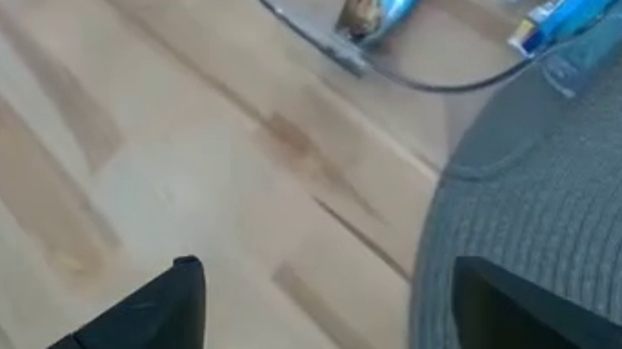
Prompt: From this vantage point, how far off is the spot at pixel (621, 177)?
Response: 0.261m

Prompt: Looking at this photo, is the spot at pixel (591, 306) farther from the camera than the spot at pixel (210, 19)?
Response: nope

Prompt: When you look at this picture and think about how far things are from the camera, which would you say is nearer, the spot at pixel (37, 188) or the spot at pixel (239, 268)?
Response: the spot at pixel (239, 268)

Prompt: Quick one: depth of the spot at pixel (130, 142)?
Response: 0.351m

